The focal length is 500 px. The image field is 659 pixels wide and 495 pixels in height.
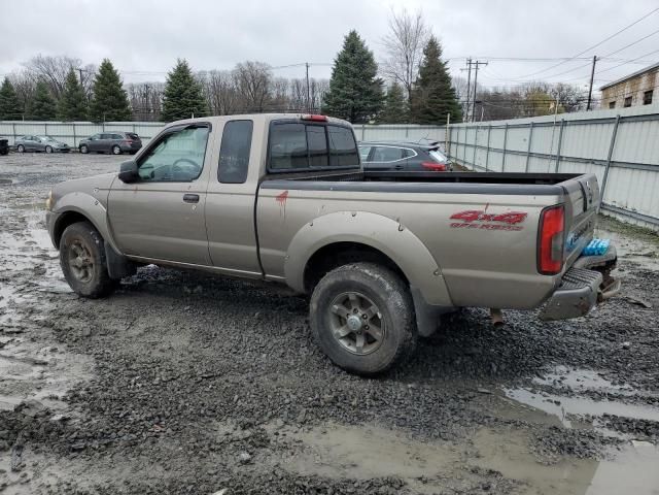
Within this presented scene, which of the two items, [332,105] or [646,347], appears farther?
[332,105]

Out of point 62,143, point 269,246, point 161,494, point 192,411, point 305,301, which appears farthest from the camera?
point 62,143

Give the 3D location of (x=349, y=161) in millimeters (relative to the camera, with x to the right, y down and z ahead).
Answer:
(222, -952, 5574)

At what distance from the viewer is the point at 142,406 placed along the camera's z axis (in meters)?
3.44

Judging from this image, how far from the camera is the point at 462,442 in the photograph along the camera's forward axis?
122 inches

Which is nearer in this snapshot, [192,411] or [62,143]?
[192,411]

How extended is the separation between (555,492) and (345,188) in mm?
2341

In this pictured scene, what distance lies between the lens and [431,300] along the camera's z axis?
3525 mm

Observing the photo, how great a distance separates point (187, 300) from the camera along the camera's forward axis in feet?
18.5

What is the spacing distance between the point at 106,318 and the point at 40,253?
3.73 metres

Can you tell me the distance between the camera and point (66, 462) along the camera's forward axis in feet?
9.46

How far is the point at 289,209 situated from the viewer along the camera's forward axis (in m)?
4.02

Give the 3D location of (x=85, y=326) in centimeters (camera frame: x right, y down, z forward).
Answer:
(-236, 76, 489)

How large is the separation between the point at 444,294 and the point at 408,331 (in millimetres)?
385

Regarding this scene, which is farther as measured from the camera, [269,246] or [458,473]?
[269,246]

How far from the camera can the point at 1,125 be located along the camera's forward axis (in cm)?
4197

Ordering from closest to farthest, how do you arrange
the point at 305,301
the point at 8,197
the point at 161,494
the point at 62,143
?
the point at 161,494
the point at 305,301
the point at 8,197
the point at 62,143

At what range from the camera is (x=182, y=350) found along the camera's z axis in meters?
4.39

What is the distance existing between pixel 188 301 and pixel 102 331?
1.02 meters

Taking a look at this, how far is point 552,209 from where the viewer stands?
3.03m

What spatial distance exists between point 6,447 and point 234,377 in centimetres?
149

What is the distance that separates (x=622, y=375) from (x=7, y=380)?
187 inches

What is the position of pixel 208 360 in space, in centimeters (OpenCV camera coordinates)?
(-101, 94, 418)
